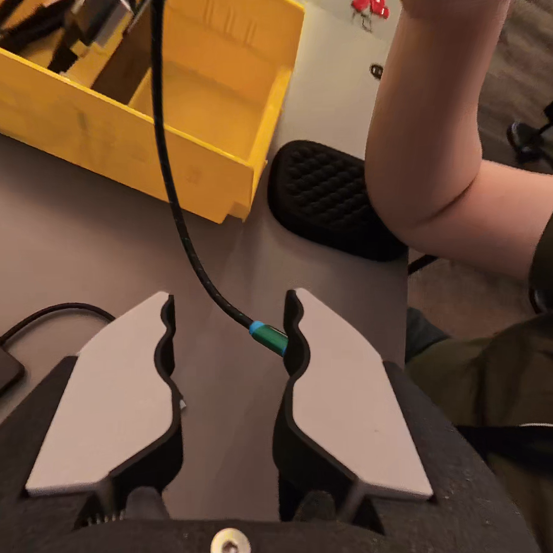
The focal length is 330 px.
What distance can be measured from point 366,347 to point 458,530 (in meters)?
0.049

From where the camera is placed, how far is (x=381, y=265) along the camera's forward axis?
0.419 metres

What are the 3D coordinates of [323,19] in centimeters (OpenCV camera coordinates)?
(6.3, -38.0, 56.8)

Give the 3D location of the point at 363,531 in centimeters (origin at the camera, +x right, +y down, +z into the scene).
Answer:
(1.3, 4.0, 4.9)

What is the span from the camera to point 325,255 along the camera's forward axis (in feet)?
1.285

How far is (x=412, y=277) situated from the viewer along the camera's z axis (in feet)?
4.822

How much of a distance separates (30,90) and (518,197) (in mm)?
424

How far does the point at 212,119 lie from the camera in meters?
0.401

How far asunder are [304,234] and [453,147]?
0.148 meters

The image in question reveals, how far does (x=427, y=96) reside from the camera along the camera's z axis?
0.276 metres

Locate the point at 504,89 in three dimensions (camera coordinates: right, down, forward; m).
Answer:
(1.302, -1.062, 2.294)

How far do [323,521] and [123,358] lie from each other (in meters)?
0.062

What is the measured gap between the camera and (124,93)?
1.120 ft

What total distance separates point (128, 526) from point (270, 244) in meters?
0.331

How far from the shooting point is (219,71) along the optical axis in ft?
1.367

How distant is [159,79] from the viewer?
0.563ft

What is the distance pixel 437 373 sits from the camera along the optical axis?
18.01 inches
